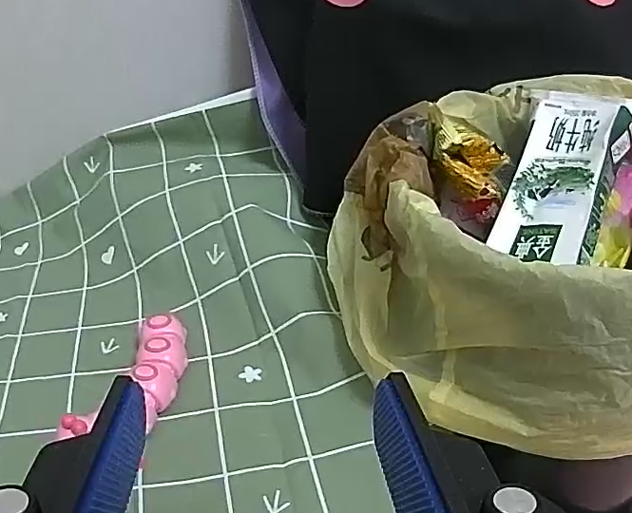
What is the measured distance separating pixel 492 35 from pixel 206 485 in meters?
0.34

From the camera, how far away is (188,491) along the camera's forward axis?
11.24 inches

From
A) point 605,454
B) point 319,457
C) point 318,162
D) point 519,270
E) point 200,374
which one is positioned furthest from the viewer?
point 318,162

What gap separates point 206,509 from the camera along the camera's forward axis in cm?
27.6

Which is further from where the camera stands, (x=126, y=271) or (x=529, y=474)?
(x=126, y=271)

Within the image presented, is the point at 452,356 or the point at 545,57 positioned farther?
the point at 545,57

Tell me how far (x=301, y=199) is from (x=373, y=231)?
0.10m

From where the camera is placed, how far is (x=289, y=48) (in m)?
0.42

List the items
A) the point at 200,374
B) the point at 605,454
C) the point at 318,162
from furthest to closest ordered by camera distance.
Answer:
1. the point at 318,162
2. the point at 200,374
3. the point at 605,454

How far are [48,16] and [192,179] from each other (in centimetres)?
19.5

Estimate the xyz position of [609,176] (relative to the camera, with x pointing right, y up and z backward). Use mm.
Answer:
(168, 44, -302)

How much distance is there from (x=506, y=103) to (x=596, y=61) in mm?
108

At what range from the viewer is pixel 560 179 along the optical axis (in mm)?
301

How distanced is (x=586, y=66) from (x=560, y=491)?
301mm

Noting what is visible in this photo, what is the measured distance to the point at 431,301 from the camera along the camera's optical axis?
29.2 centimetres

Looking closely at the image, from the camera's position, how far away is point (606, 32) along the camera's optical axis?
0.39 meters

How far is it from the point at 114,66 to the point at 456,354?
376 mm

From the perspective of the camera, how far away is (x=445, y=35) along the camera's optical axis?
1.257 ft

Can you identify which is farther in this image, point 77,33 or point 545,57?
point 77,33

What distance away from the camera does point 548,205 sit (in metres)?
0.29

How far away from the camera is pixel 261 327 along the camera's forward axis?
0.38m

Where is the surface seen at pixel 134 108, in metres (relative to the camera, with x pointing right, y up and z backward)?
(-0.162, 0.133, -0.500)

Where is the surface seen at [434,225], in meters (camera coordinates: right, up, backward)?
(0.056, 0.014, -0.270)
